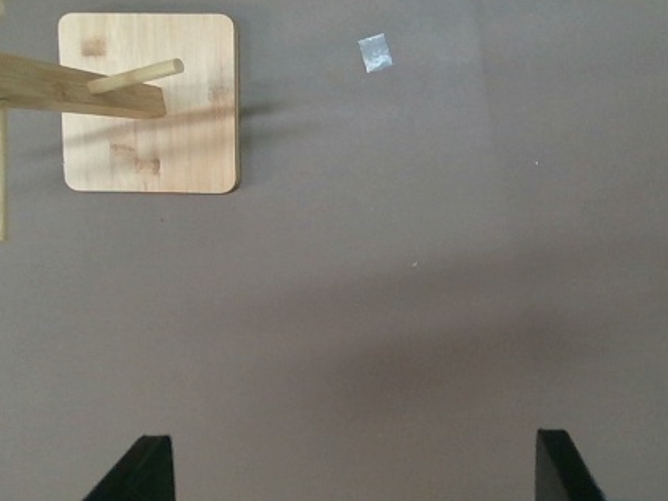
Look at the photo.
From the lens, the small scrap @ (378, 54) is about 0.54 metres away.
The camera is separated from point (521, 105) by 0.53 metres.
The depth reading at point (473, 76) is 0.53 metres.
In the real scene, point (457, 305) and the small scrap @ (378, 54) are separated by 0.24 metres, point to point.
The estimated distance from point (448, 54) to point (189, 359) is 0.37 metres.
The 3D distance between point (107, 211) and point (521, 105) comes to 0.39 metres.
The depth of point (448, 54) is 0.53 metres.
